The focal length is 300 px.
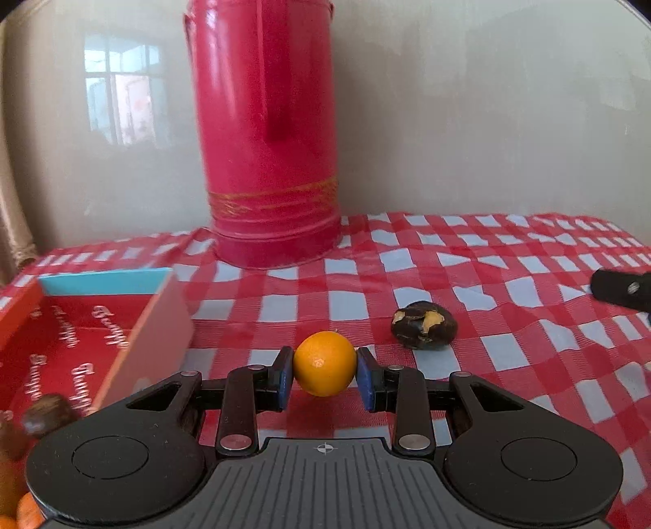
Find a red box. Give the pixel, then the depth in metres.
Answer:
(81, 338), 0.208 metres

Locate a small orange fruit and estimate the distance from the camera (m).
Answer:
[324,362], 0.127 m

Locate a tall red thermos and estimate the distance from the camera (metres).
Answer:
[269, 134], 0.234 metres

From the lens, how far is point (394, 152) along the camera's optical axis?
391 millimetres

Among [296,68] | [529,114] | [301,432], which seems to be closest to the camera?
[301,432]

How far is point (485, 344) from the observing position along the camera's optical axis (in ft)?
0.647

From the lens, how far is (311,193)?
0.936 ft

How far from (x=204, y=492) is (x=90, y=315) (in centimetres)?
25.6

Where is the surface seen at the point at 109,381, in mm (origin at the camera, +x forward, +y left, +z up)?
(110, 100, -47)

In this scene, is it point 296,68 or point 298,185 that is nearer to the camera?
point 296,68

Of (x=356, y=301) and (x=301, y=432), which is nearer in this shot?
(x=301, y=432)

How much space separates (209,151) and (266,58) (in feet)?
0.356

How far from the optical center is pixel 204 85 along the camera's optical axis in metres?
0.223

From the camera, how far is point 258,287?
0.898ft

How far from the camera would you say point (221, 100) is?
0.732 feet

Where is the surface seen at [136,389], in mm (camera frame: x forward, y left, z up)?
(131, 100, -58)

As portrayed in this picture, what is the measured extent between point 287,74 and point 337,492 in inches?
10.31

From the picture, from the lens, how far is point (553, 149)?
37.0cm

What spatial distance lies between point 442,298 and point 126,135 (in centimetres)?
48.7

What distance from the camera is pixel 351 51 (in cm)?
31.6
